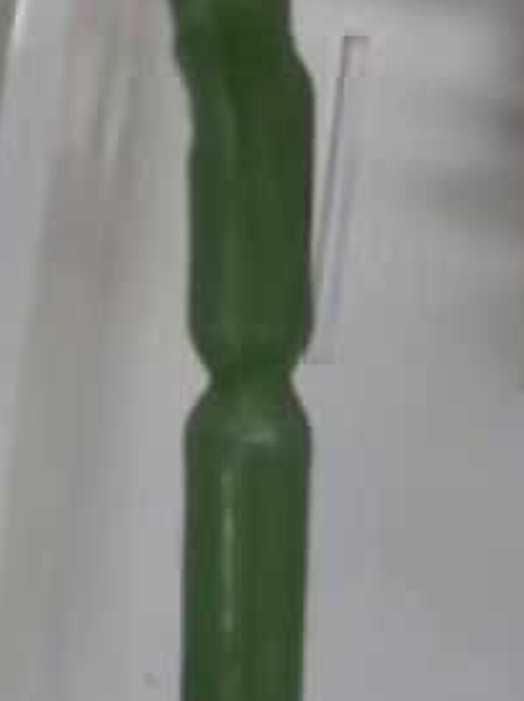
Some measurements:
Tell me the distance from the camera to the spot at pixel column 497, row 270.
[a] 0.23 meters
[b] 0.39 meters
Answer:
[a]
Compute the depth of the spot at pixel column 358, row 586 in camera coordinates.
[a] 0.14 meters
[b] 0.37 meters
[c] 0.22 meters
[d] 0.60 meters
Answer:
[c]
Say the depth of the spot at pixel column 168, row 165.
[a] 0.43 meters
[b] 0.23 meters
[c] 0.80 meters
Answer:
[b]
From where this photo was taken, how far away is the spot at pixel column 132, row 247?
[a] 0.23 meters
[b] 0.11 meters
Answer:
[a]
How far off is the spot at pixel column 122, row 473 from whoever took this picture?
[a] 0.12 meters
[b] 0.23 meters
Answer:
[b]
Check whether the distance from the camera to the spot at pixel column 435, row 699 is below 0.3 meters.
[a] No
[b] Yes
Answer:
[b]
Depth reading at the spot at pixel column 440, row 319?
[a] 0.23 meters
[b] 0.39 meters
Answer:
[a]
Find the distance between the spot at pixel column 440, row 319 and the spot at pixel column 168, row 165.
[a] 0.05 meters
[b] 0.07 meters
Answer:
[b]
